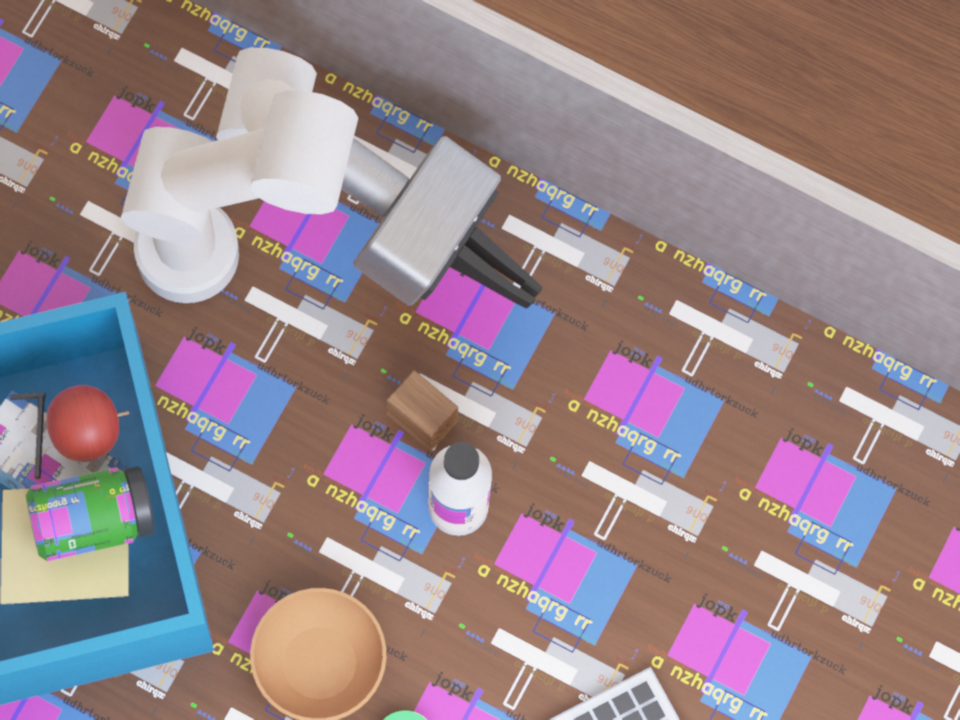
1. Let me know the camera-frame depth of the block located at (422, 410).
From the look of it, the block located at (422, 410) is 256 cm from the camera.
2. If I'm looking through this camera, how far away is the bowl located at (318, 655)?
The image puts the bowl located at (318, 655) at a depth of 255 cm.
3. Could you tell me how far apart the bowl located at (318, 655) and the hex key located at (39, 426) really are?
A straight line from the bowl located at (318, 655) to the hex key located at (39, 426) would be 31 cm long.
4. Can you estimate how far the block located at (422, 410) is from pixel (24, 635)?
Measured in 3D, the distance from pixel (24, 635) to the block located at (422, 410) is 40 cm.
